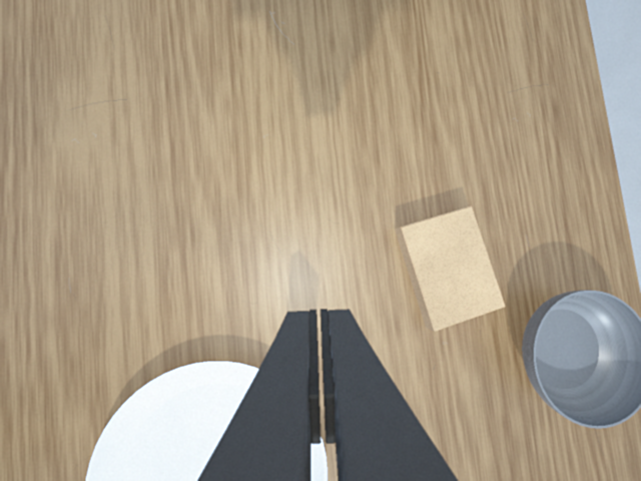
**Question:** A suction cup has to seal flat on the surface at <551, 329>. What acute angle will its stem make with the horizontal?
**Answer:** approx. 90°

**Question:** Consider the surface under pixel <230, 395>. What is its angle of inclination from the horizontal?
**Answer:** approx. 0°

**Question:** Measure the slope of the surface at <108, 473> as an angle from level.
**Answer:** approx. 29°

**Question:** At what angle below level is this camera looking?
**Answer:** approx. 82°

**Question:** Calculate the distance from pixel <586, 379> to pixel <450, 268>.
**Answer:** approx. 13cm

